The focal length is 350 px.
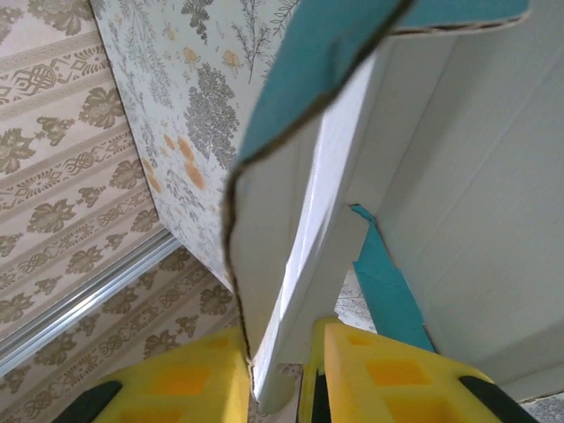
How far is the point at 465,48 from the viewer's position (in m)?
0.152

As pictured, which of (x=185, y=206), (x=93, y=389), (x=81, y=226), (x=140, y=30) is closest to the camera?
(x=93, y=389)

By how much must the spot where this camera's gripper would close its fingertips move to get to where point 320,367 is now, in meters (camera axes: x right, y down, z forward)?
(0.018, 0.050, 0.094)

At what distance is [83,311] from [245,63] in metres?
0.634

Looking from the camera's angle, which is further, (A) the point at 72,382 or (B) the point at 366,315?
(A) the point at 72,382

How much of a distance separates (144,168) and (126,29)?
270 millimetres

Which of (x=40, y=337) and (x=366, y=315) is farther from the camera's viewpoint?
(x=40, y=337)

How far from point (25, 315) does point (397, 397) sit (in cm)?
75.5

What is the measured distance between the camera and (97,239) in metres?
0.640

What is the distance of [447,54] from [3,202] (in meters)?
0.555

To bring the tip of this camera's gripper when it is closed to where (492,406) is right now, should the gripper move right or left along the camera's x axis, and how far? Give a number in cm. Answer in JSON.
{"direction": "right", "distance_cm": 3.2}

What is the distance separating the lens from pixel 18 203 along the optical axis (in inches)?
18.91

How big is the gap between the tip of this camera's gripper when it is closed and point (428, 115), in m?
0.145

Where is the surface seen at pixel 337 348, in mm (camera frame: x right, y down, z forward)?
(12, 31, 77)

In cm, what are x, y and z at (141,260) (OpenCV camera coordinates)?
(-30.6, 10.5, 73.4)

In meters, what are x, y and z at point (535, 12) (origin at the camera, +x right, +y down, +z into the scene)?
(0.096, -0.076, 0.131)

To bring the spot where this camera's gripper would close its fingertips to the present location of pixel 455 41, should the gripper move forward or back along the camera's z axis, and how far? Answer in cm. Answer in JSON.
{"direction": "forward", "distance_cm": 6.0}

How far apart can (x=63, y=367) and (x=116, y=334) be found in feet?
0.325

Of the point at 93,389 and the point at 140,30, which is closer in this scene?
the point at 93,389

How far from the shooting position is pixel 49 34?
38.4cm

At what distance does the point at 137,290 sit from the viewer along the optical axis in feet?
2.366

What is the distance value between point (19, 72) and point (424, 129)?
440mm

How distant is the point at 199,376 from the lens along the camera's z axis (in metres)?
0.070

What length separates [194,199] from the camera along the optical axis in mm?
507

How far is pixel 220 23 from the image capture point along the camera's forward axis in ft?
0.838

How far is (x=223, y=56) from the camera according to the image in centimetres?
27.6

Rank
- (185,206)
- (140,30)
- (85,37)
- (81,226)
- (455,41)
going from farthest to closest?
(81,226) > (185,206) > (85,37) > (140,30) > (455,41)
